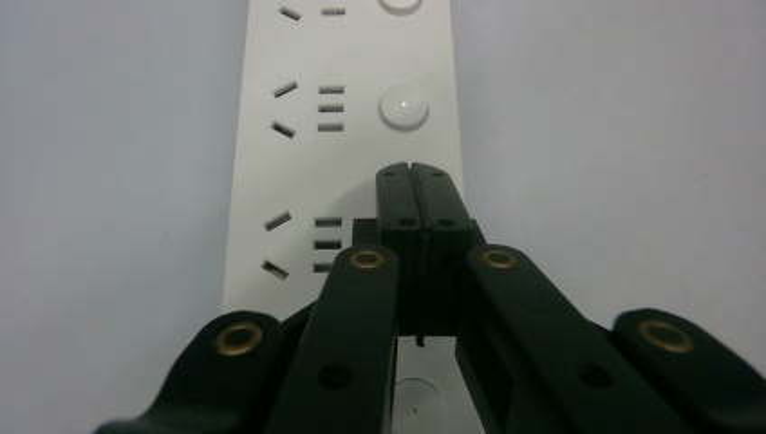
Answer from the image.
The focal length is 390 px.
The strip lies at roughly five inches from the camera.
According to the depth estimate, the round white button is five inches from the camera.
